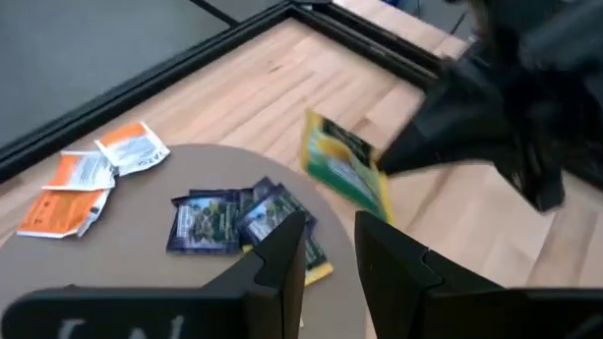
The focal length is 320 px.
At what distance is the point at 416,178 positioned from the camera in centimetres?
41.8

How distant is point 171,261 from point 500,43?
33.2 cm

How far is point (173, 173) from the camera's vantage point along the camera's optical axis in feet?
1.281

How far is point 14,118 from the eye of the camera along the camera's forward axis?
1.439 meters

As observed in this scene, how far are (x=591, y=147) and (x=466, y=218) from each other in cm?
23.9

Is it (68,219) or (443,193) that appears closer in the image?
(68,219)

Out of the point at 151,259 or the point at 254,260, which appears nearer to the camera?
the point at 254,260

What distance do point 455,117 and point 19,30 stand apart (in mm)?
2416

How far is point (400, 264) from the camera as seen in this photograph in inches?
2.66

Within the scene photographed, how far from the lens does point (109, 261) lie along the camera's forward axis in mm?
325

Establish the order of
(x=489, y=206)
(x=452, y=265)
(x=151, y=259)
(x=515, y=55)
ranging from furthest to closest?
1. (x=489, y=206)
2. (x=151, y=259)
3. (x=515, y=55)
4. (x=452, y=265)

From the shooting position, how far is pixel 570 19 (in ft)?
0.511

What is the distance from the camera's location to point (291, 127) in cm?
44.8

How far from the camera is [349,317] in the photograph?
0.315 m

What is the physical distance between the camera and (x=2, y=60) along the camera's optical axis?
1634mm

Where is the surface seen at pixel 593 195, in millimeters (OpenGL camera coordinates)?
(396, -35, -425)

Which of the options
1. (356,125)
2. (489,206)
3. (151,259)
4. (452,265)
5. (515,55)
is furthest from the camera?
(356,125)

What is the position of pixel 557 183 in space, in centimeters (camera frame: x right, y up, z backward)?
(16.4, -0.9, -20.2)

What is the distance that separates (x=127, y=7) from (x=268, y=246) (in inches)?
95.58

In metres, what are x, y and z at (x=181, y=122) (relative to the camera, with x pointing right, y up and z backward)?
(-0.165, 0.065, -0.438)

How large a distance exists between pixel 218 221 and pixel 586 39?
0.317m

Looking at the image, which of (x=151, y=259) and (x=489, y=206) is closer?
(x=151, y=259)

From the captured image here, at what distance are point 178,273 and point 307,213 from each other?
150 millimetres
